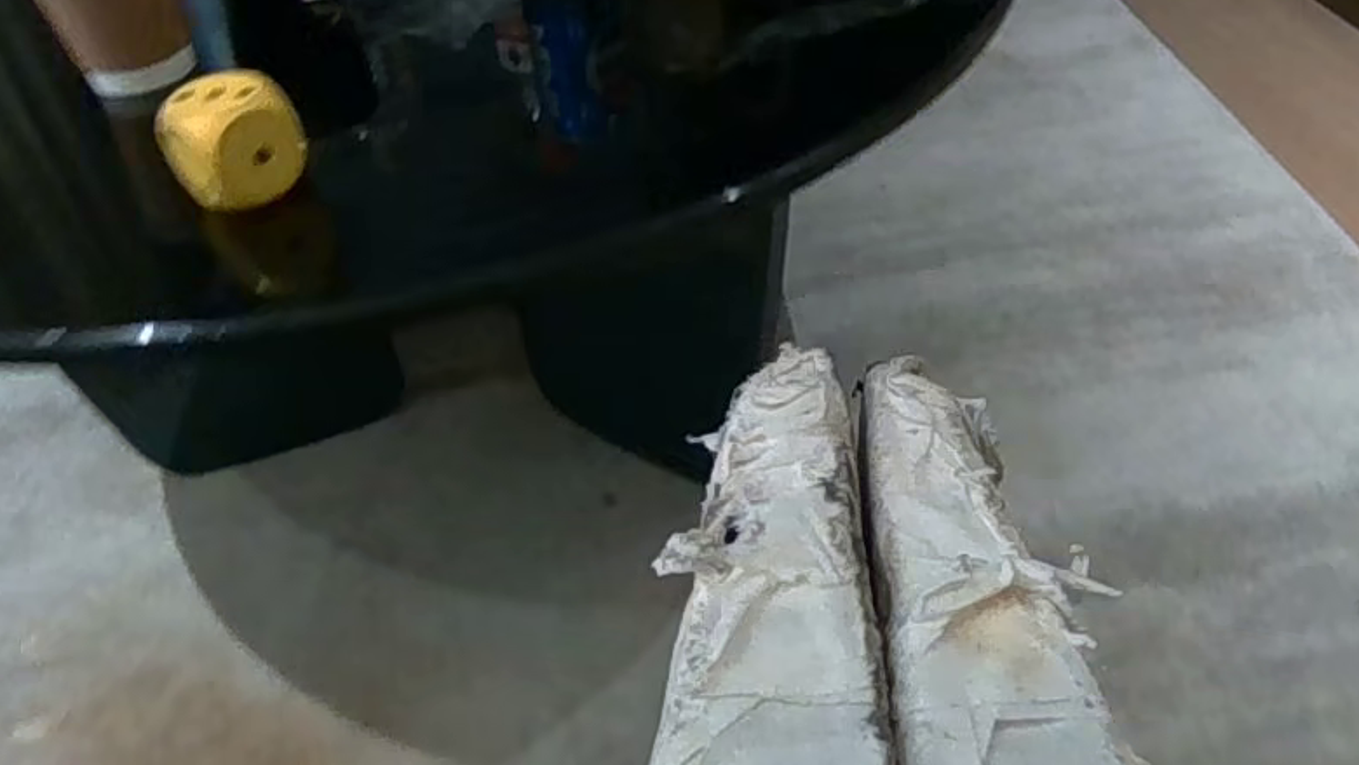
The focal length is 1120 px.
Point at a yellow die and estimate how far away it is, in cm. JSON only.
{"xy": [227, 124], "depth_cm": 52.4}
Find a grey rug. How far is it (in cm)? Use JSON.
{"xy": [187, 725], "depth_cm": 85.7}
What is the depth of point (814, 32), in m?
0.661
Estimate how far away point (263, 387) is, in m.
0.993
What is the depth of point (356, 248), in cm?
52.6
